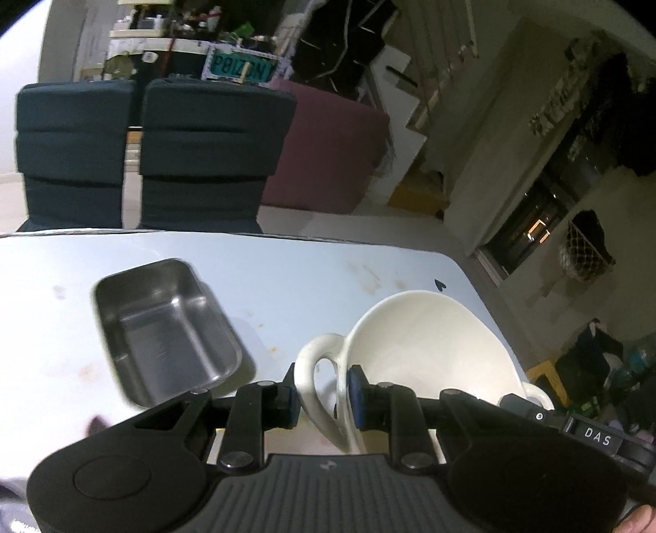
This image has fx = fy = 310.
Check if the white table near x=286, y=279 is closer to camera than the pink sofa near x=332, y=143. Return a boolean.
true
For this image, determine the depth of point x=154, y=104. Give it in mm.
It's about 466 millimeters away.
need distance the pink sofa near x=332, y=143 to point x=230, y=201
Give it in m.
Approximately 0.962 meters.
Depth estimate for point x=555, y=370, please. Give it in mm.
Somewhere near 1340 millimeters.
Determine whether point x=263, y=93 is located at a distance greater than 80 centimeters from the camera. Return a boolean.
false
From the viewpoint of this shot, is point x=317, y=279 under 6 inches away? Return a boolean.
false
